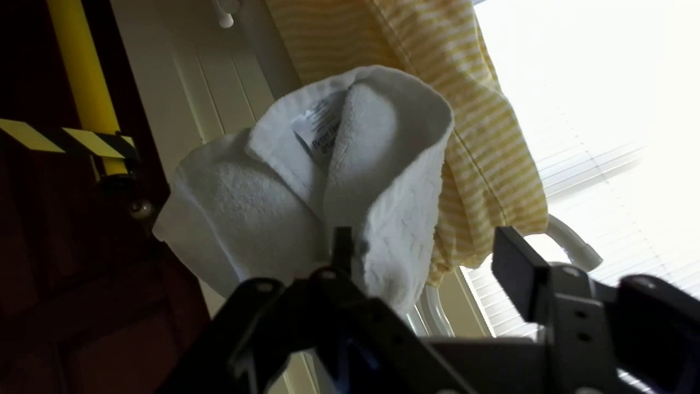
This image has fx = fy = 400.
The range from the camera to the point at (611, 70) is 0.949 metres.
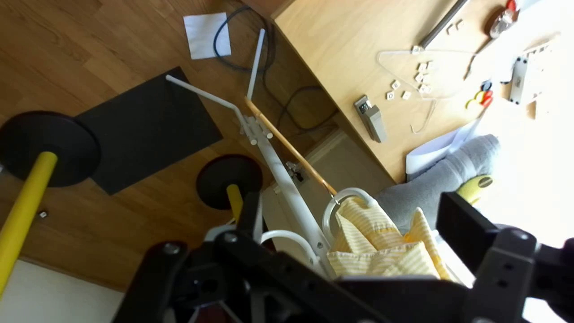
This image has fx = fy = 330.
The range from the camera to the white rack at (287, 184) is 0.810 metres.
